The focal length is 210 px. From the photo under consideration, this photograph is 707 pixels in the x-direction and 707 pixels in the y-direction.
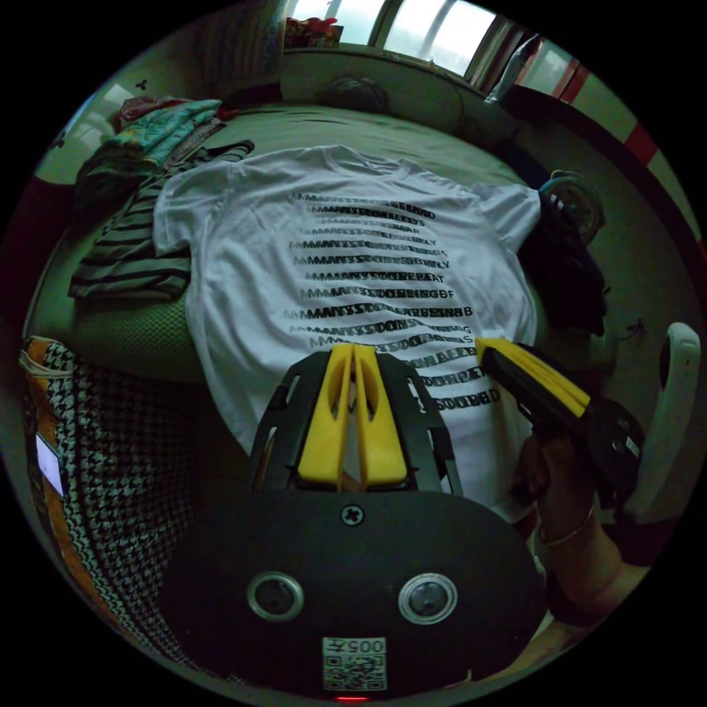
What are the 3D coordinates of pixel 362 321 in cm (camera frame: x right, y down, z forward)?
(0.7, -4.2, 22.4)

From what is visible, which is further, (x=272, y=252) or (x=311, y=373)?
(x=272, y=252)

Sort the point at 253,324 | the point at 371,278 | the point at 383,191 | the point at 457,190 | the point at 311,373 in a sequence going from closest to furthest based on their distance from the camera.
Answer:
the point at 311,373 < the point at 253,324 < the point at 371,278 < the point at 383,191 < the point at 457,190

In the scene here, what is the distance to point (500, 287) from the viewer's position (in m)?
0.268

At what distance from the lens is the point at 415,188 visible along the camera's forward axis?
30.6 cm

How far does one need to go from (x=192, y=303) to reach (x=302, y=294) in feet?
0.427

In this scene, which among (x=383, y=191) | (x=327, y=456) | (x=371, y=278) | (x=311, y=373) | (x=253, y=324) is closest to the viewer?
(x=327, y=456)

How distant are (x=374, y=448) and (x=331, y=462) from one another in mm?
16

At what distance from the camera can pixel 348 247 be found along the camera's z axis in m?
0.243

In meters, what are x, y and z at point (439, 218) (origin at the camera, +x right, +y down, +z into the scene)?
(0.144, -0.243, 0.292)

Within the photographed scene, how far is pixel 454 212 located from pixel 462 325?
0.244m

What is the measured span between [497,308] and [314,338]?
0.853 ft

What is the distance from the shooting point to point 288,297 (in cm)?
21.6

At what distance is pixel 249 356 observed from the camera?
0.187 m

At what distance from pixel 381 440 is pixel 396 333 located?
0.163 m

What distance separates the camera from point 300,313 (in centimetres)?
21.5

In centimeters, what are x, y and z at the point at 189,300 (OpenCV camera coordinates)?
(-19.2, -6.9, 18.7)

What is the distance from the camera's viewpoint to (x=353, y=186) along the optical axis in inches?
10.86

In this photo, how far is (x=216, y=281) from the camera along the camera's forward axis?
0.196 meters

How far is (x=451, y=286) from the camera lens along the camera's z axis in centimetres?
25.1

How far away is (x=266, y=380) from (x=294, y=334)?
5.3 cm

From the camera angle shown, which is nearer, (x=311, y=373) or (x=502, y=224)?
(x=311, y=373)
